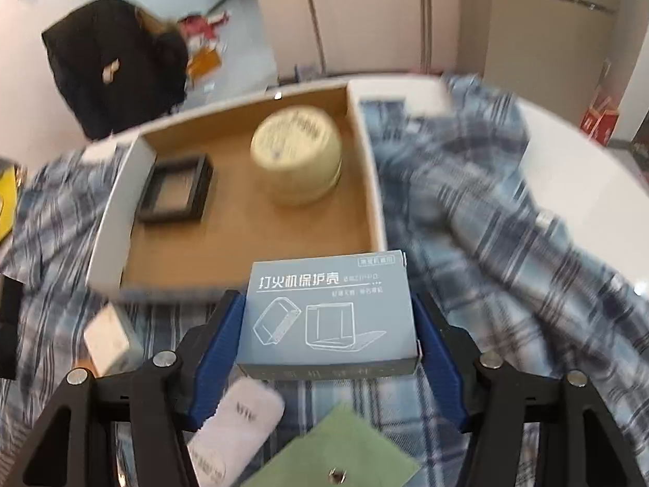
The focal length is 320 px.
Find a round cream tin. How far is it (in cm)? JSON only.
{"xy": [296, 153], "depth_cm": 23.5}
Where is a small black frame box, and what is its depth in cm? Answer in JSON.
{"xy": [177, 189], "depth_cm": 30.2}
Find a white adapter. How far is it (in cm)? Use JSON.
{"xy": [109, 338], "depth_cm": 20.3}
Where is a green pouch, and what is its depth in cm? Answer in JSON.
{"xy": [330, 475], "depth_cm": 14.6}
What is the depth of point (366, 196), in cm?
26.0
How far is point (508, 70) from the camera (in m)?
0.930
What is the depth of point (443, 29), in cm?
127.5
